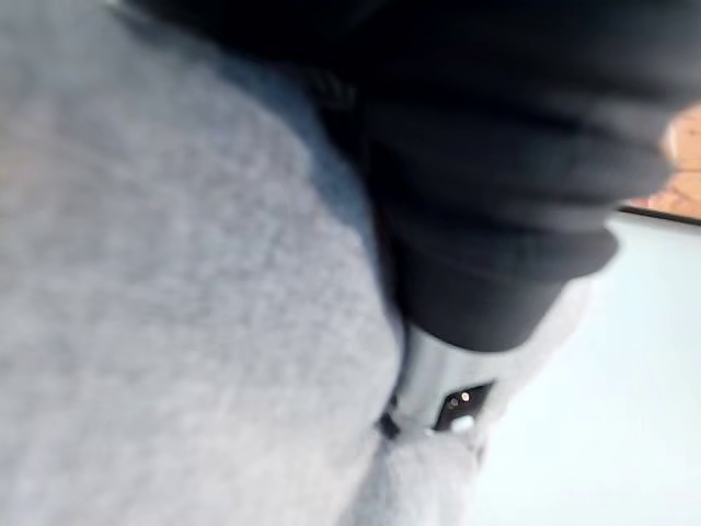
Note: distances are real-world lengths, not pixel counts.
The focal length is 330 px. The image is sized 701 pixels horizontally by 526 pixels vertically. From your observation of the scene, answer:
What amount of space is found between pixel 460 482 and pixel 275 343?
0.256 feet

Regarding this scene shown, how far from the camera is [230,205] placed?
0.060m

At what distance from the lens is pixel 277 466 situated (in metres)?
0.070

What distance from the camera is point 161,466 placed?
5.5cm

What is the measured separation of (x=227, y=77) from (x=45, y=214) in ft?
0.115

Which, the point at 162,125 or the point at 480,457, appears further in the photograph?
the point at 480,457

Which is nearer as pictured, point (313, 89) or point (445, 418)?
point (313, 89)

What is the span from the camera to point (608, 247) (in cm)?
6.8

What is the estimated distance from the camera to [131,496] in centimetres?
5.3

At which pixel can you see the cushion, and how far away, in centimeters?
(165, 275), 5.4 centimeters

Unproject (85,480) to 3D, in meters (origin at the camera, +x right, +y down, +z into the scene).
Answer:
(-0.041, 0.031, 0.049)

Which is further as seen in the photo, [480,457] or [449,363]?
[480,457]

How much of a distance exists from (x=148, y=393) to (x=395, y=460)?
0.070 meters

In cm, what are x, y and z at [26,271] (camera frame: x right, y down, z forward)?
(-4.5, 0.0, 4.5)

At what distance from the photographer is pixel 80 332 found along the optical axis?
0.048m

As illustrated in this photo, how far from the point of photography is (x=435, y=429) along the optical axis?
0.100 m

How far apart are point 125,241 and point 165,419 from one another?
0.030m

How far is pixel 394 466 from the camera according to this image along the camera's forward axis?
95 millimetres
